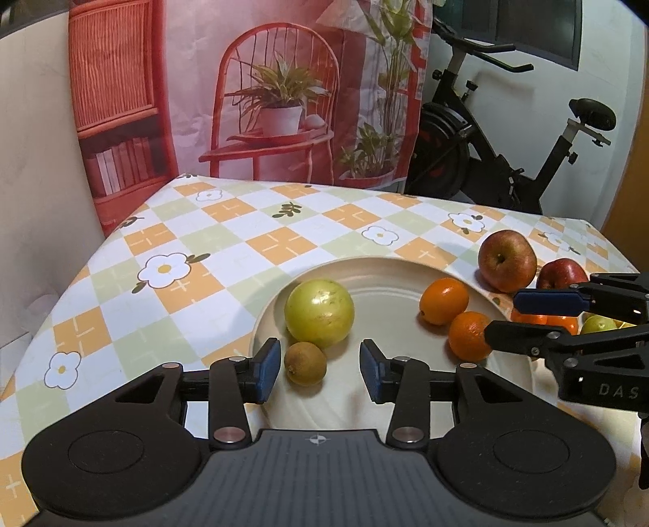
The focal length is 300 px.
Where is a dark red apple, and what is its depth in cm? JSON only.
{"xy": [506, 257], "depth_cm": 25.2}
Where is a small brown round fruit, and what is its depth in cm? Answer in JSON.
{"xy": [305, 363], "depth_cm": 17.2}
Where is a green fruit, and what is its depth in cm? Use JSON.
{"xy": [319, 310], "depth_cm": 18.6}
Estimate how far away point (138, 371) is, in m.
0.181
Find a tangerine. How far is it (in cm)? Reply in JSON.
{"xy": [445, 299], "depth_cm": 21.3}
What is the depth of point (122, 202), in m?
0.568
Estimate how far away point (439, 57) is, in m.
1.049
